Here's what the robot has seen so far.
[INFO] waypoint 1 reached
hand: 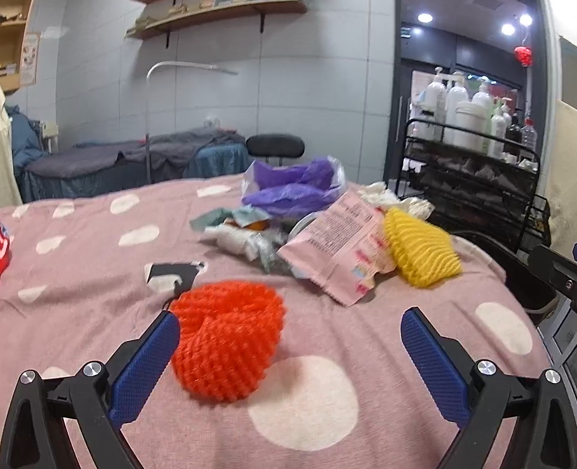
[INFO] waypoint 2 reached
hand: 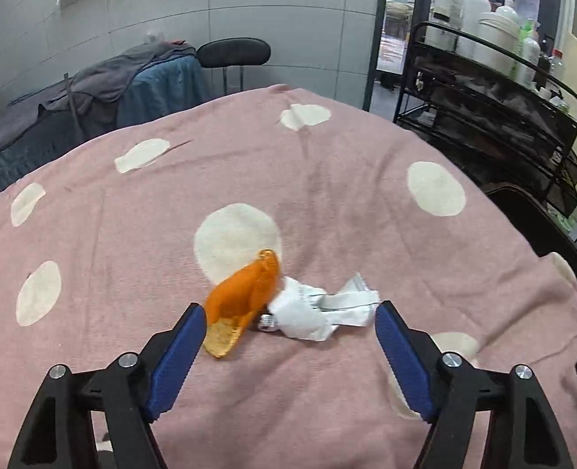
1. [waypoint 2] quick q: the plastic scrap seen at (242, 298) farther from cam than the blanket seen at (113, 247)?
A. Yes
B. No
B
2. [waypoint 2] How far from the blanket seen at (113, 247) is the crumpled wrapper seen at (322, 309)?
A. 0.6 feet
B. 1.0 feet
A
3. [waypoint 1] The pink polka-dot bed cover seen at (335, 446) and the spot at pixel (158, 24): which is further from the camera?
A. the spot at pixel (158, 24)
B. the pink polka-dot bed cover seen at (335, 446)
A
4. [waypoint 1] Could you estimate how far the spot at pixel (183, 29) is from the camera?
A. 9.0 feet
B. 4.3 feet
B
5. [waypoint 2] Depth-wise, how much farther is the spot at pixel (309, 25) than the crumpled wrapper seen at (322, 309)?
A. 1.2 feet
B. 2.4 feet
B
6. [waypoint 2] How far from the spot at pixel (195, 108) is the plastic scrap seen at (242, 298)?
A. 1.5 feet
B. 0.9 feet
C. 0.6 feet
B
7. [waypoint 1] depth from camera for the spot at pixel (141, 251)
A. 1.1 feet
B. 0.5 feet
A
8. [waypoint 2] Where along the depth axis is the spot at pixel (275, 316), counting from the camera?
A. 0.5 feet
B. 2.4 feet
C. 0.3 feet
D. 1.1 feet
A
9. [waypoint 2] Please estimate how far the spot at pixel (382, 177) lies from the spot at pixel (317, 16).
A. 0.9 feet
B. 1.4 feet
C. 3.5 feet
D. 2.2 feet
C
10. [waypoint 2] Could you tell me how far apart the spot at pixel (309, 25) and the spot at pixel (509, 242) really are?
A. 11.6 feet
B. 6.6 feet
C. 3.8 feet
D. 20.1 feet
C
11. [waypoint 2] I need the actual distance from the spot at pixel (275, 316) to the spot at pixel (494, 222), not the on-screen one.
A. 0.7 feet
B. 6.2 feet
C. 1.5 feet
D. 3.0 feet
A
